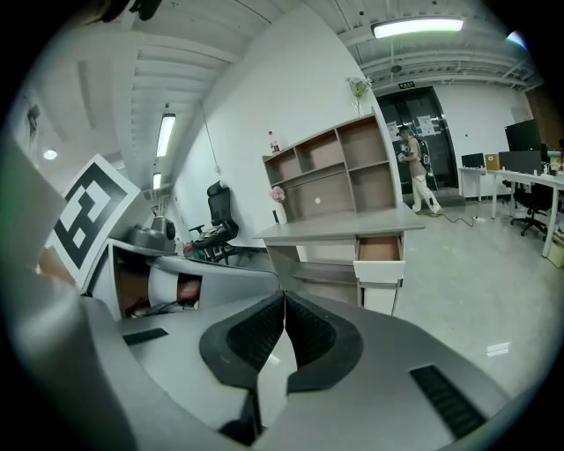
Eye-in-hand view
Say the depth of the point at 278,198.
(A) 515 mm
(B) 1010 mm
(B)
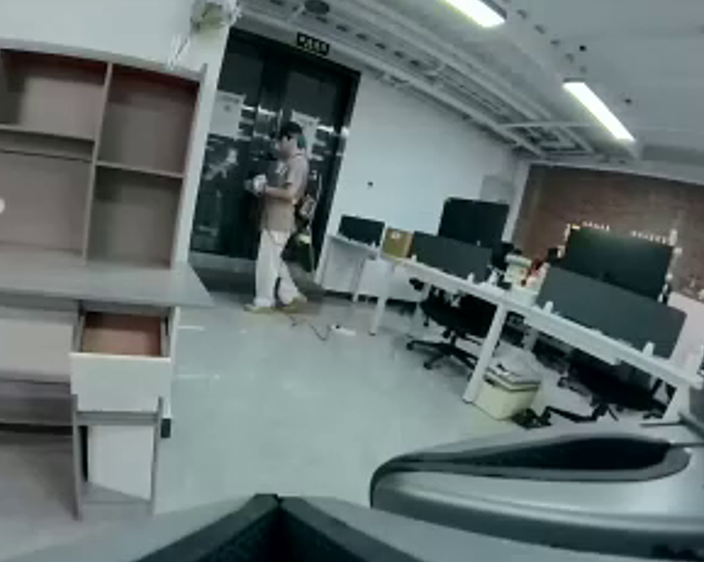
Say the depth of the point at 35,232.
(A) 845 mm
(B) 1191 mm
(A)
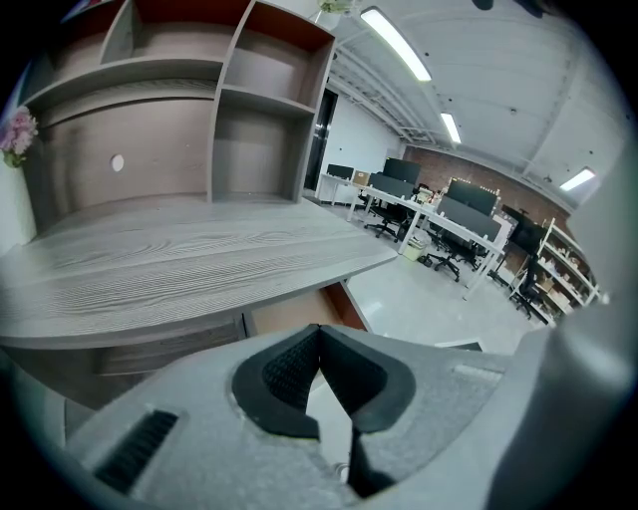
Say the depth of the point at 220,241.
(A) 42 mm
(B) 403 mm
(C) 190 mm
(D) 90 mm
(C)
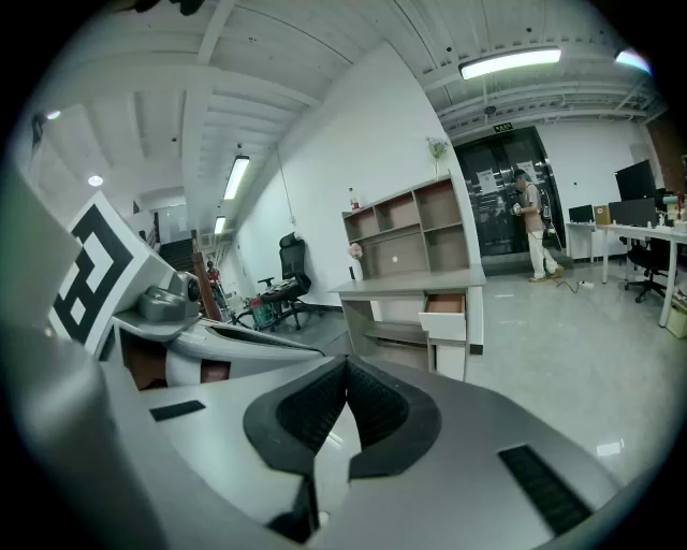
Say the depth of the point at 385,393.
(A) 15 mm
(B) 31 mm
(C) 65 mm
(C)
